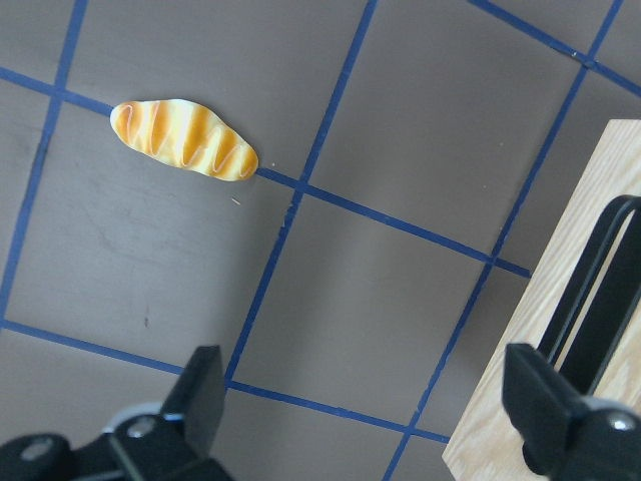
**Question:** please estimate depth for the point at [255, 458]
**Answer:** About 21.8 inches

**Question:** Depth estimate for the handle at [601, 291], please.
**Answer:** About 11.8 inches

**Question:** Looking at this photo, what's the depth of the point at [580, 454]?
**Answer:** About 3.3 inches

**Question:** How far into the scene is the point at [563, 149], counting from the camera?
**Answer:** About 20.2 inches

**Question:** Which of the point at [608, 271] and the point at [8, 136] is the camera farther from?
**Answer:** The point at [8, 136]

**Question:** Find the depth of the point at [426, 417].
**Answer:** About 22.8 inches

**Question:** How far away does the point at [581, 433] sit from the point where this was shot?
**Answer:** About 3.8 inches

